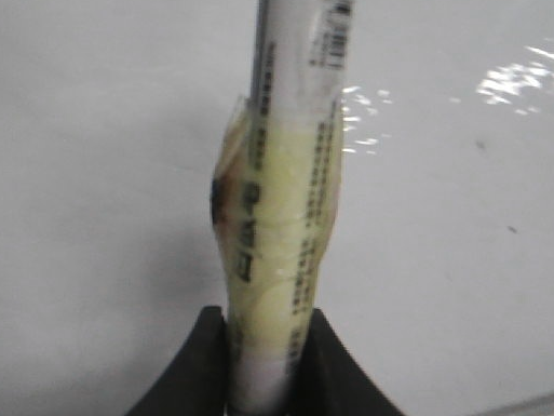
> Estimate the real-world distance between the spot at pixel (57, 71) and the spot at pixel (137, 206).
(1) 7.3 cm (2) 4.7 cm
(2) 4.7 cm
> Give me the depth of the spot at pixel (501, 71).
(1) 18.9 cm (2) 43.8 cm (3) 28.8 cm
(1) 18.9 cm
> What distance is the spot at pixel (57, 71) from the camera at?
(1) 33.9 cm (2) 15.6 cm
(2) 15.6 cm
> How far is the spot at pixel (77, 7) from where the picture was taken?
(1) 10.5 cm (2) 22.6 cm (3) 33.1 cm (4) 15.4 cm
(4) 15.4 cm
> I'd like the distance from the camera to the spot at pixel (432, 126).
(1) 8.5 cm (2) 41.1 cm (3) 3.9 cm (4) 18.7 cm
(4) 18.7 cm
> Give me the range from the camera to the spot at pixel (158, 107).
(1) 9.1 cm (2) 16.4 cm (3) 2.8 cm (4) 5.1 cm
(2) 16.4 cm
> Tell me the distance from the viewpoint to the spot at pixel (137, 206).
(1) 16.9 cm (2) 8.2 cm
(1) 16.9 cm
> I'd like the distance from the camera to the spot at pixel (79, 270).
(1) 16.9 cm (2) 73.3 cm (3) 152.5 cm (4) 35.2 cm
(1) 16.9 cm
